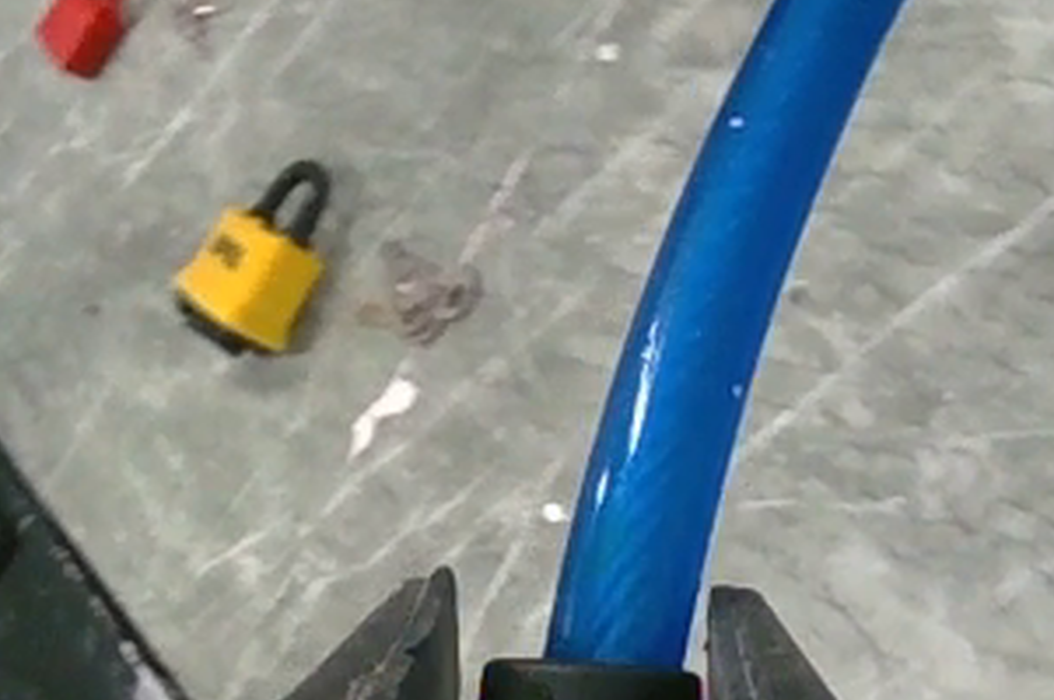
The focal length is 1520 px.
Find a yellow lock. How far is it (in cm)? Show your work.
Position in the image: (257, 267)
Edge pixels: (220, 342), (301, 163)
Size in pixels = sqrt((301 - 220)**2 + (342 - 163)**2) = 196 px
Physical size ~ 7.0 cm
Distance from the camera = focal length * physical size / size in pixels = 1520 * 7.0 / 196 = 54.3 cm
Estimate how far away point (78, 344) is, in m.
0.608
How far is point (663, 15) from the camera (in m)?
0.456
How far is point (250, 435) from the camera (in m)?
0.528
